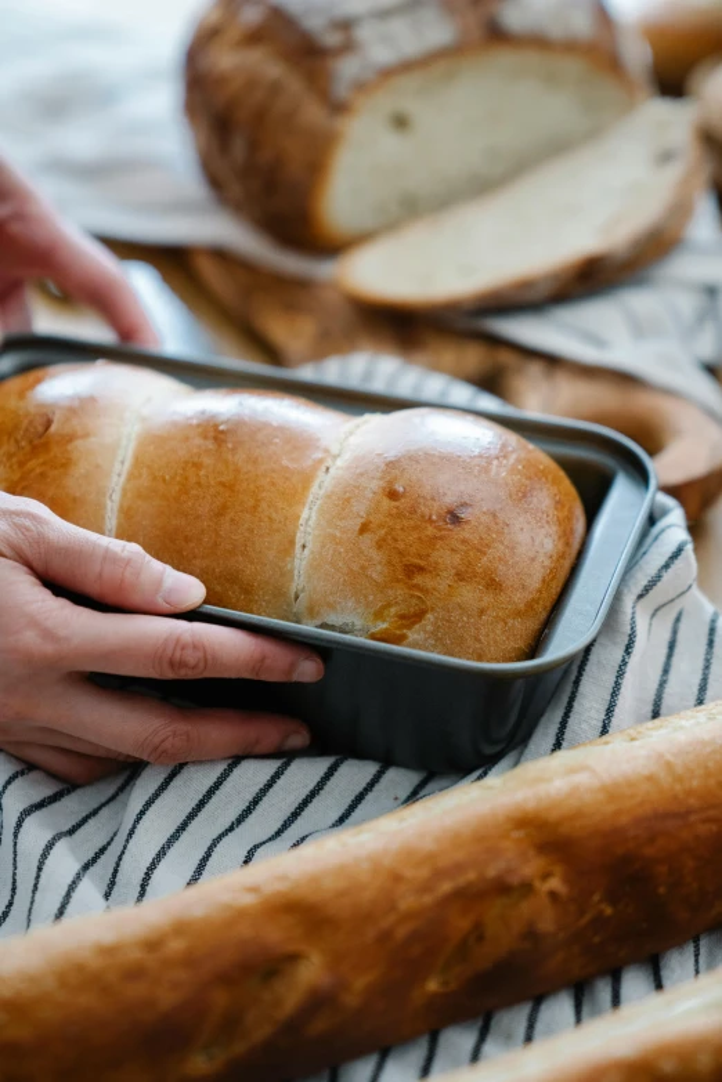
As seen in the photo, which lies farther from the camera: the sliced bread slice or the spot at pixel (426, 923)? Answer: The sliced bread slice
Work out how far the spot at pixel (26, 734) is from the camera's viewpoint. (in inches) Answer: About 19.2 in
How far does the spot at pixel (13, 86) lie from the point of view of this shot, in inches? Answer: About 34.8 in
Depth of the spot at pixel (68, 46) from the viewer, in inches? Answer: About 36.5 in
